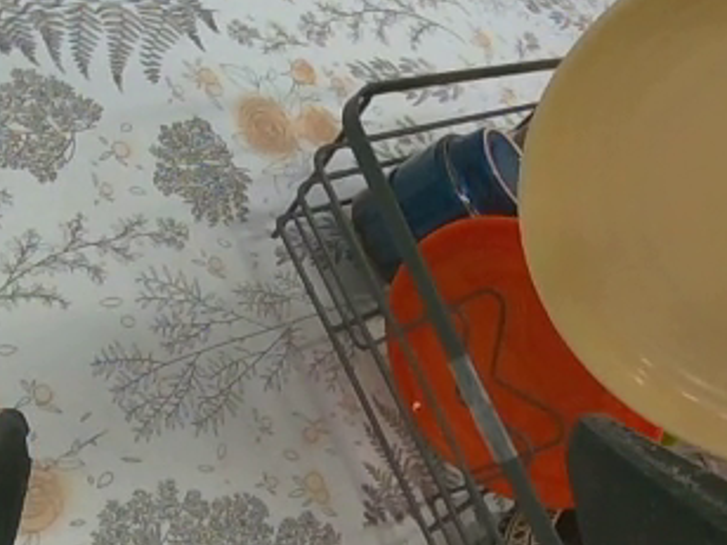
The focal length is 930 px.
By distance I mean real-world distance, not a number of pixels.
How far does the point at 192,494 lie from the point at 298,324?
11.4cm

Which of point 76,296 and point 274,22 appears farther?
point 274,22

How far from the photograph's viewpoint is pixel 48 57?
17.49 inches

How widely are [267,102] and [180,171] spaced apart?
0.278 ft

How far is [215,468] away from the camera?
41.3 cm

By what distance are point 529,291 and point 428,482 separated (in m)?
0.119

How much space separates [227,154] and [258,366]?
4.69 inches

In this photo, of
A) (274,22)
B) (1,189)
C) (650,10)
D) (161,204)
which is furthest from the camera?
(274,22)

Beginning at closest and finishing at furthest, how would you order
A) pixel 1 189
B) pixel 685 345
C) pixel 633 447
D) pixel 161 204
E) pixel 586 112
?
pixel 633 447 < pixel 586 112 < pixel 685 345 < pixel 1 189 < pixel 161 204

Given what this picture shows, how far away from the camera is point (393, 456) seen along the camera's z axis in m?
0.484

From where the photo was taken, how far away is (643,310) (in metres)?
0.357

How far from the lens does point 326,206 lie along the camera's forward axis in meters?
0.497

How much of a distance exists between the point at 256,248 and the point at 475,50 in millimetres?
296

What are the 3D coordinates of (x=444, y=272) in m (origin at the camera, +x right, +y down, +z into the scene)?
(0.041, 0.000, 0.472)

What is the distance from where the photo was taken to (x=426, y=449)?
1.630 ft

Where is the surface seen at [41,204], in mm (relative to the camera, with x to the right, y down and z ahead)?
(-145, -31, 410)

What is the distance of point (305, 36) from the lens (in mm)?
577

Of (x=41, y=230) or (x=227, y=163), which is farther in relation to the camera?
(x=227, y=163)

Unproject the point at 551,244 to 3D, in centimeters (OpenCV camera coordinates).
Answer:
(7.0, -1.0, 35.3)

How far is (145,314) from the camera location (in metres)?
0.421

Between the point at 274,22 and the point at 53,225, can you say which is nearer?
the point at 53,225

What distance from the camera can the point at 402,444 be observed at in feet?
1.614

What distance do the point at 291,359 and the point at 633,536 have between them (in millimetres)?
352
